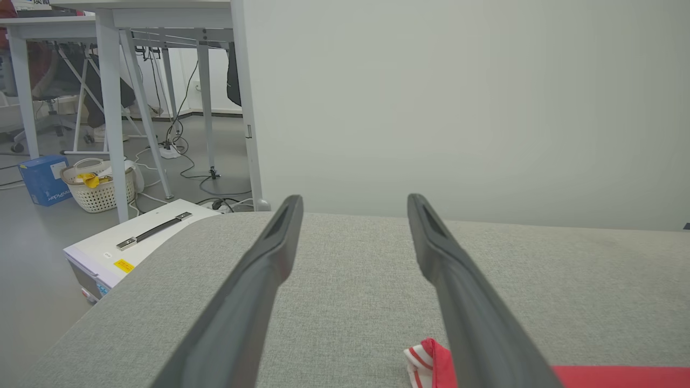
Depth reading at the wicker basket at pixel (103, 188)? About 93.8 centimeters
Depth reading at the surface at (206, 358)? About 5.3 centimeters
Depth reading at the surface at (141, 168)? About 135.3 centimeters
